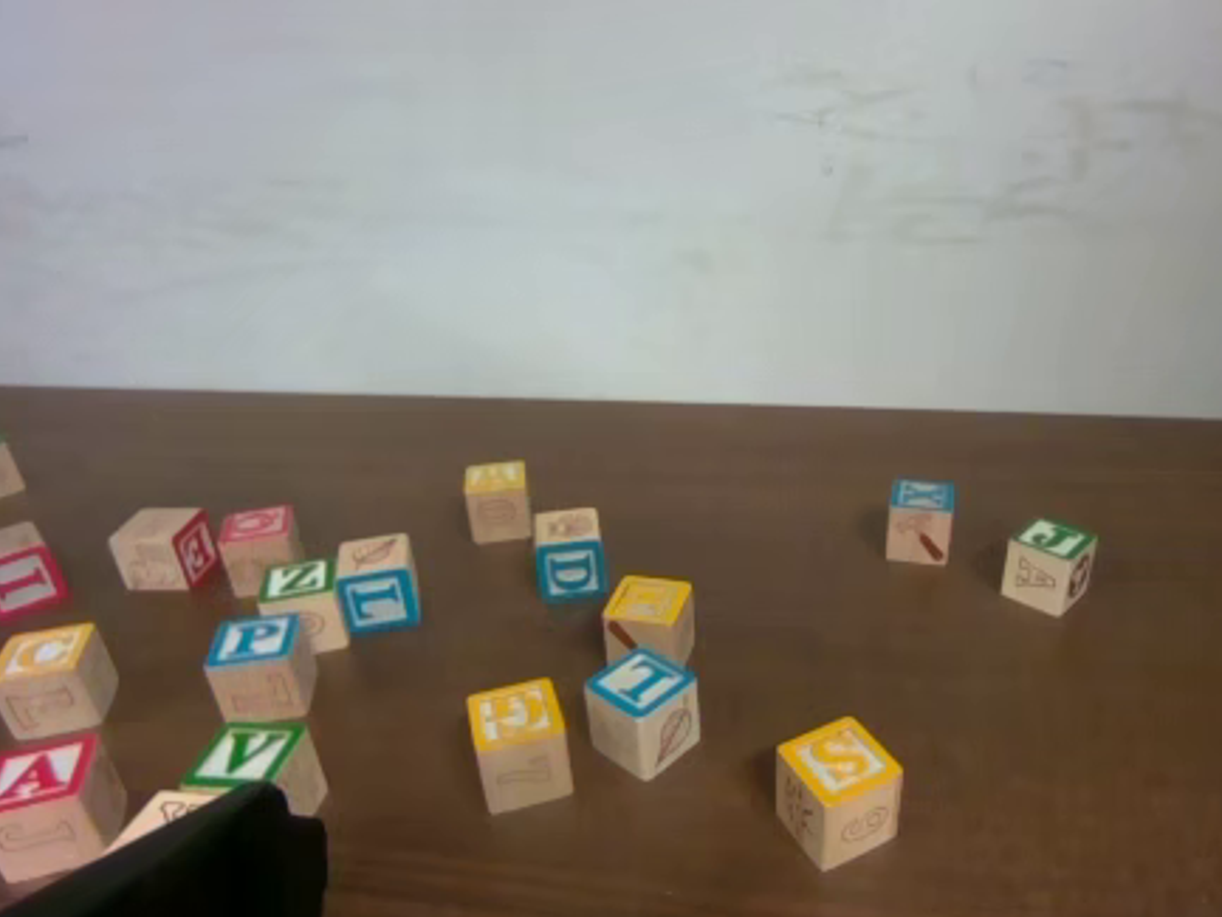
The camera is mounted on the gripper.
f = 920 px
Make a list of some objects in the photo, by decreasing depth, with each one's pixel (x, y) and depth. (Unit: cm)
- wooden alphabet block: [498, 495]; 47.6 cm
- wooden alphabet block: [921, 514]; 45.5 cm
- wooden alphabet block: [156, 548]; 43.4 cm
- wooden alphabet block: [249, 543]; 43.3 cm
- wooden alphabet block: [568, 545]; 42.9 cm
- wooden alphabet block: [1048, 565]; 42.1 cm
- wooden alphabet block: [376, 579]; 40.8 cm
- wooden alphabet block: [306, 591]; 39.4 cm
- wooden alphabet block: [642, 613]; 37.8 cm
- wooden alphabet block: [258, 670]; 35.4 cm
- wooden alphabet block: [642, 709]; 32.4 cm
- wooden alphabet block: [517, 732]; 31.6 cm
- wooden alphabet block: [836, 785]; 29.2 cm

